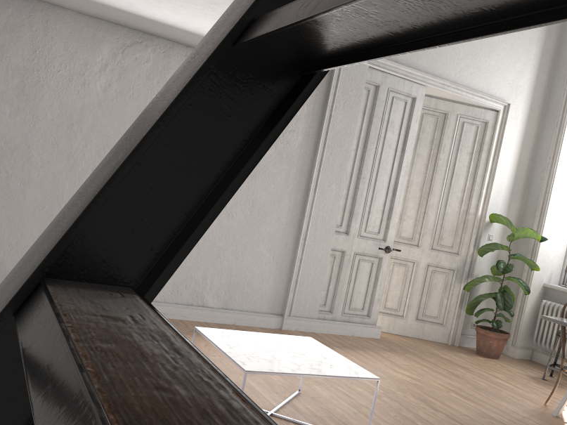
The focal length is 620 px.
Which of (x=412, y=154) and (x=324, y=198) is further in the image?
(x=412, y=154)

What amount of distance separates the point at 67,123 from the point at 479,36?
5323 mm

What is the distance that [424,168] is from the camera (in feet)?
23.9

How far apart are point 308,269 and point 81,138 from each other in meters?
2.55

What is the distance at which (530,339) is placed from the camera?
291 inches

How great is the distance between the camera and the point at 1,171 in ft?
16.6

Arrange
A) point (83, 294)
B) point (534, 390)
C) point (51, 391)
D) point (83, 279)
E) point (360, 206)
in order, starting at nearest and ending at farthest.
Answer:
point (51, 391), point (83, 294), point (83, 279), point (534, 390), point (360, 206)

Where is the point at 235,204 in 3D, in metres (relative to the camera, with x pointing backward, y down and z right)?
(-5.97, -0.07, -0.46)

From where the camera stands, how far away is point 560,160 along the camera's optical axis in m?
7.29

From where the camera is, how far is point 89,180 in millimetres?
486

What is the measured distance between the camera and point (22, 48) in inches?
199

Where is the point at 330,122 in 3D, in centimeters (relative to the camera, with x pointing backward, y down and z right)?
(-631, -91, 48)

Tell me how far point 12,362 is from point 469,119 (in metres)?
7.35

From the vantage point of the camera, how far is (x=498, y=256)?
752cm

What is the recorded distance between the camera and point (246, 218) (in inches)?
238

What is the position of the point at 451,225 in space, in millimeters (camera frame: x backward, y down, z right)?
(-7321, 150, 1982)

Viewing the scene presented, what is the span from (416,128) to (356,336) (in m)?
2.36

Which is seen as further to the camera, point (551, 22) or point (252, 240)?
point (252, 240)

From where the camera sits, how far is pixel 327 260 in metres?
6.48

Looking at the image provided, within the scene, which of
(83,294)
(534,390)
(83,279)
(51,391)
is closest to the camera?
(51,391)

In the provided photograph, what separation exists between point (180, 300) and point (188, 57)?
5.47 meters

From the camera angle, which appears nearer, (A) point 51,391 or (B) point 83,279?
(A) point 51,391

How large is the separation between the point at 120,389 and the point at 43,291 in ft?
0.58
